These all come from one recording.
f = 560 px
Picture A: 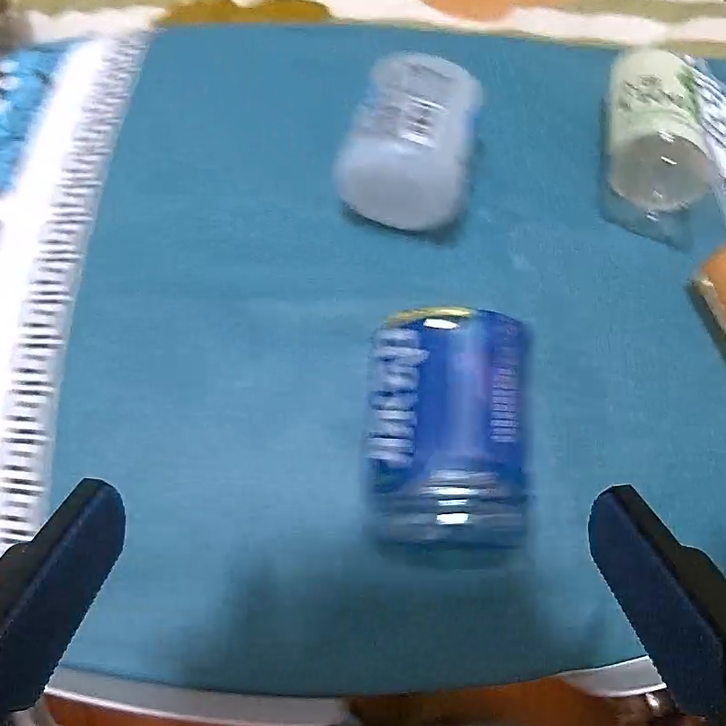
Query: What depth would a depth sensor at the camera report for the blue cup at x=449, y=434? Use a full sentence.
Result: In camera coordinates, the blue cup at x=449, y=434 has a depth of 0.186 metres.
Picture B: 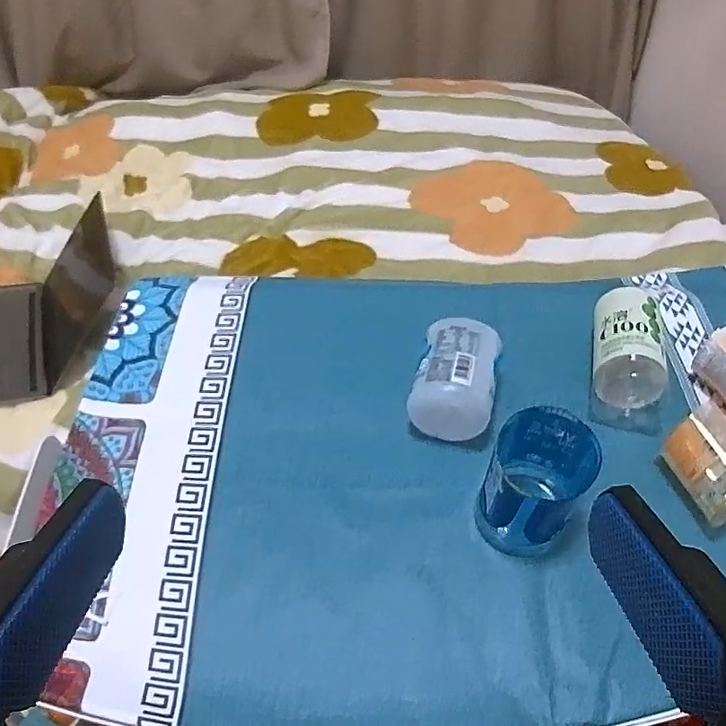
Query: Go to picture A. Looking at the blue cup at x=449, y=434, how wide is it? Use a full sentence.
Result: Measured across, the blue cup at x=449, y=434 comes to 0.059 metres.
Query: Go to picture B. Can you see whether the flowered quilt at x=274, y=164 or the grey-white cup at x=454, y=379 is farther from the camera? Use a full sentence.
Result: Checking the flowered quilt at x=274, y=164 against the grey-white cup at x=454, y=379, the farther from the camera turns out to be the flowered quilt.
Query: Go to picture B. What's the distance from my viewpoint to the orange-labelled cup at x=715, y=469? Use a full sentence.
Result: Measured from the camera, the orange-labelled cup at x=715, y=469 is 0.322 metres away.
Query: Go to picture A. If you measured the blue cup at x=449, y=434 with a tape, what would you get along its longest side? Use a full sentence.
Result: The true length of the blue cup at x=449, y=434, not its pixel size, is 0.088 metres.
